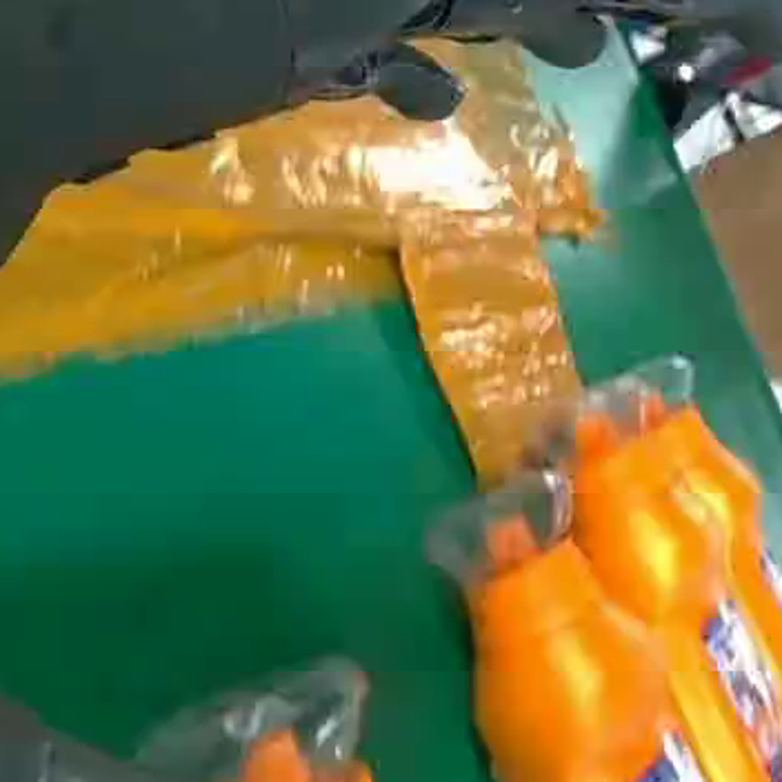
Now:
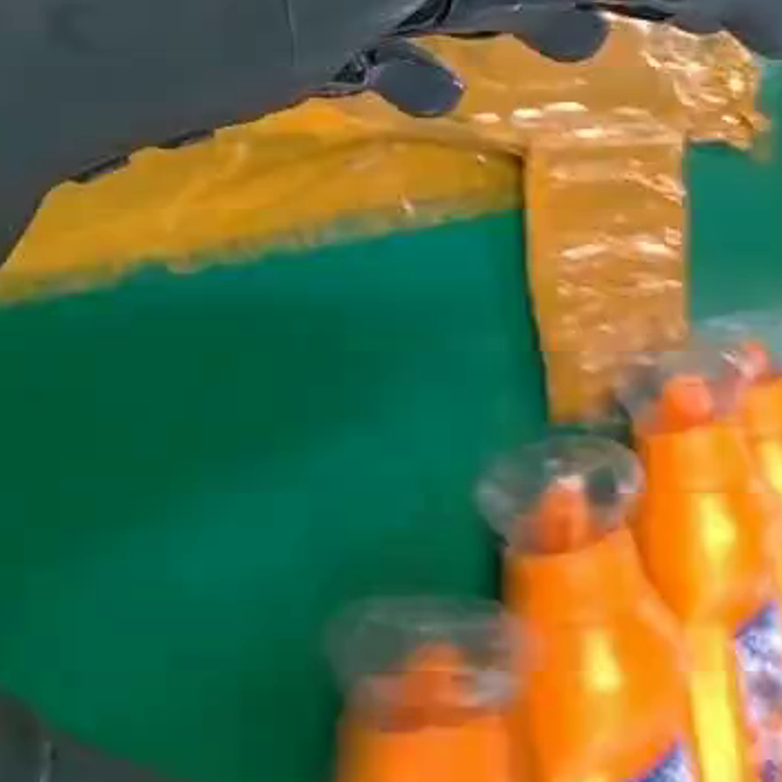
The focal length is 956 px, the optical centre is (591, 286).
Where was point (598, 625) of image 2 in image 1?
[565, 630]
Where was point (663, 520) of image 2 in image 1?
[603, 535]
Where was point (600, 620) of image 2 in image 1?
[567, 626]
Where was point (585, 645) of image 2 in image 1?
[557, 651]
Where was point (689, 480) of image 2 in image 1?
[618, 497]
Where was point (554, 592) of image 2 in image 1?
[516, 607]
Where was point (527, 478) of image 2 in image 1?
[468, 515]
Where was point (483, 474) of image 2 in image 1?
[426, 529]
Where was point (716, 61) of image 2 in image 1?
[547, 166]
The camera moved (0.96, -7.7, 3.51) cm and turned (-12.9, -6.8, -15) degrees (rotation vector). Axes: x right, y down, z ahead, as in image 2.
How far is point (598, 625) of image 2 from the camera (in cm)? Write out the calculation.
Match in image 1: (565, 630)
Lens distortion: small
Without the rotation = (565, 630) rotated by (12.9, 6.8, 15) degrees = (620, 401)
Shift in y = 401 − 625 = -224 px
Pixels from centre = 401 − 286 = 115 px
Depth = (focal length × move down − pixels from centre × move ahead) ÷ shift = (956 × (-7.7) − 115 × 3.51) ÷ (-224) = (-7361.2 − 403.65) ÷ (-224) = -7764.85 ÷ (-224) = 34.7 cm
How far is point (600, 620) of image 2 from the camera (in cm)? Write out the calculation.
Match in image 1: (567, 626)
Lens distortion: small
Without the rotation = (567, 626) rotated by (12.9, 6.8, 15) degrees = (623, 398)
Shift in y = 398 − 620 = -222 px
Pixels from centre = 398 − 286 = 112 px
Depth = (focal length × move down − pixels from centre × move ahead) ÷ shift = (956 × (-7.7) − 112 × 3.51) ÷ (-222) = (-7361.2 − 393.12) ÷ (-222) = -7754.32 ÷ (-222) = 34.9 cm
